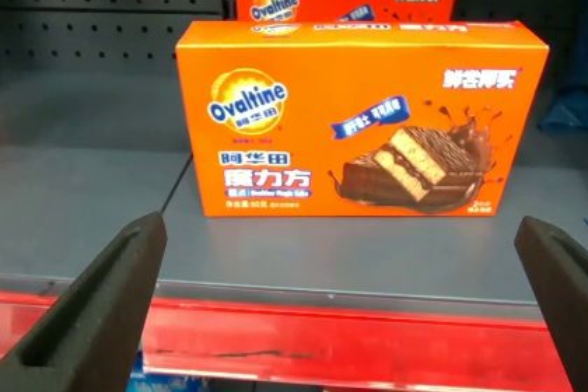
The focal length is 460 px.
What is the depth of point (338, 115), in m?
0.243
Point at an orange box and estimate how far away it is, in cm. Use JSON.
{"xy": [356, 118], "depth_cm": 24.6}
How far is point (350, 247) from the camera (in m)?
0.266
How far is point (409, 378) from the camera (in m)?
0.244
